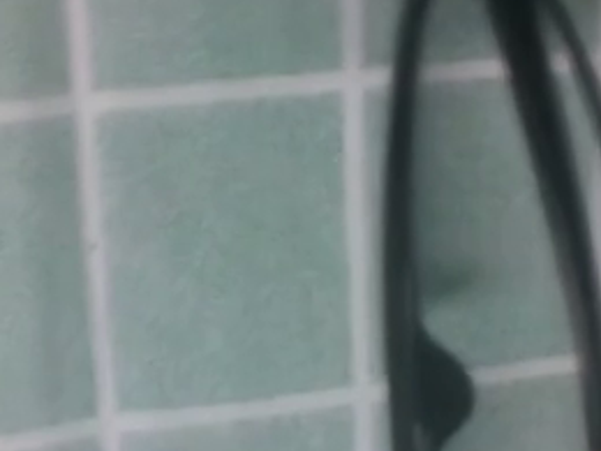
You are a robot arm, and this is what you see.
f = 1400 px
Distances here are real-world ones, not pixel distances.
Determine the distance from point (5, 257) to point (428, 84). Reply in plain English.
=> Approximately 68 millimetres.
Need depth of point (5, 257) from the camera. Reply in plain English.
=> 203 millimetres from the camera.
How far do you reckon point (102, 394) is from point (262, 341)? Reply in plain English.
=> About 26 millimetres apart.
Is the gap between the camera and point (102, 394) smaller than 300 millimetres? Yes or no?
=> Yes.
I'd like the distance from the camera to point (428, 84). Reply in plain English.
=> I'd estimate 214 millimetres.
